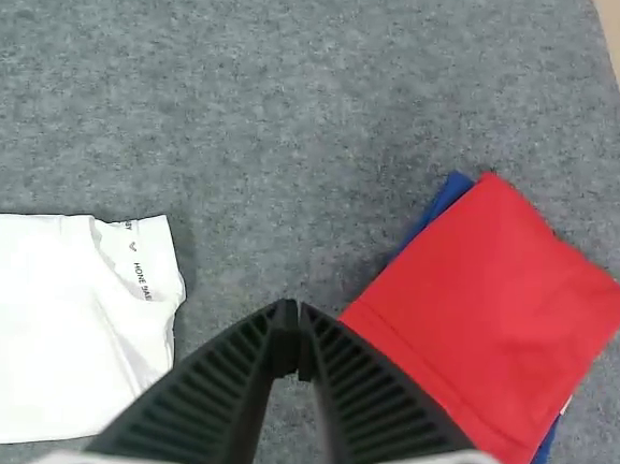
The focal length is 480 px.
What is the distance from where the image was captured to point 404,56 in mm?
393

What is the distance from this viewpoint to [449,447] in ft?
0.268

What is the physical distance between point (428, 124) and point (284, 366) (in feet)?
0.996

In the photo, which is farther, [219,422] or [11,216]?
[11,216]

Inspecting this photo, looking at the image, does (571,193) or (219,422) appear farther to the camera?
(571,193)

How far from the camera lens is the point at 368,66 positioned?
0.385 metres

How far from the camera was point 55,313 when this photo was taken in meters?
0.298

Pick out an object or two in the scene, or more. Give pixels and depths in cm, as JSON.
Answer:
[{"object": "folded red shirt", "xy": [490, 321], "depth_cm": 31.3}]

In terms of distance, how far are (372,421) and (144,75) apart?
12.94 inches

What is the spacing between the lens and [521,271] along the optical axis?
12.84 inches

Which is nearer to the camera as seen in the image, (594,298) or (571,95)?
(594,298)

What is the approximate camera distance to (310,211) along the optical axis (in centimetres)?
35.0

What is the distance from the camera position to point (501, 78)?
0.405 meters

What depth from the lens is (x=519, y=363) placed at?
310mm

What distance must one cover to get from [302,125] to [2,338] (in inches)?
9.41

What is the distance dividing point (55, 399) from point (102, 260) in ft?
0.287

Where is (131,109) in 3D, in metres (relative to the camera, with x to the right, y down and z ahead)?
(-0.125, -0.086, 0.346)

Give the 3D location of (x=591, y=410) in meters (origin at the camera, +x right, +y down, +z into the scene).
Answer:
(0.210, 0.133, 0.353)
